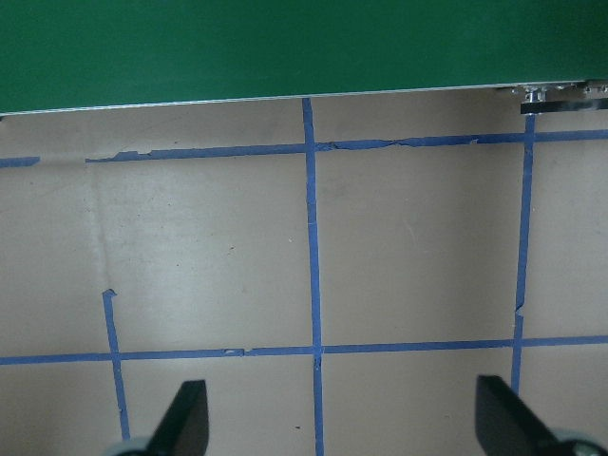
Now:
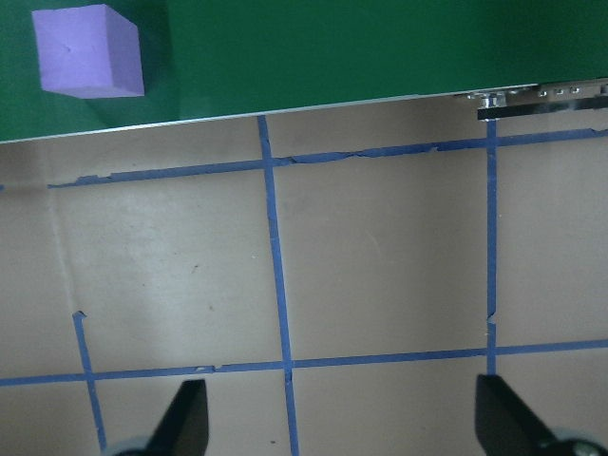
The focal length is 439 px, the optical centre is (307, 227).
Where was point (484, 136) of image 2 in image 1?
[523, 131]
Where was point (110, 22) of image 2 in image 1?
out of view
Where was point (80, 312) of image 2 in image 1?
[110, 290]
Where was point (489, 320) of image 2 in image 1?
[517, 312]
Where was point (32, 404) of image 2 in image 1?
[54, 383]
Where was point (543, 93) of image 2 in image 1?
[588, 90]
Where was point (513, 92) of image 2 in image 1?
[560, 87]
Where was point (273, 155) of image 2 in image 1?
[315, 139]
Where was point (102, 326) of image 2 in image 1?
[131, 305]
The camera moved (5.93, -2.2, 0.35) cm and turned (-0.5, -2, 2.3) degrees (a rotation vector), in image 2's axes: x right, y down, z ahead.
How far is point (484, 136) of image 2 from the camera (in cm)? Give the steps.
In image 1: (523, 131)
Lens distortion: small
With the camera's turn undone = (523, 131) rotated by (0.5, 2, -2.3) degrees = (539, 116)
Shift in x = 539 - 484 = 55 px
Pixels from centre = 539 - 307 = 232 px
Depth = (focal length * move right - pixels from centre * move ahead) / shift = (439 * 5.93 - 232 * 0.35) / 55 = (2603.27 - 81.2) / 55 = 2522.07 / 55 = 45.9 cm
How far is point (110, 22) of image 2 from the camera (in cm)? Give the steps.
In image 1: out of view, so can't triangulate
Depth by eye ≈ 34.4 cm
